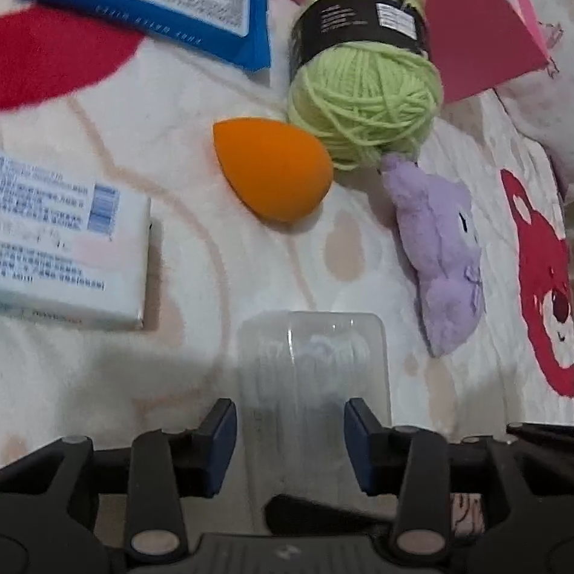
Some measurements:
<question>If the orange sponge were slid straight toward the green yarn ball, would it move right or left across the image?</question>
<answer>right</answer>
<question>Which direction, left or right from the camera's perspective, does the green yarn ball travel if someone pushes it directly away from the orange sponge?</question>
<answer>right</answer>
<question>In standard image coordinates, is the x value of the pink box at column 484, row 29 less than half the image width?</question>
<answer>no</answer>
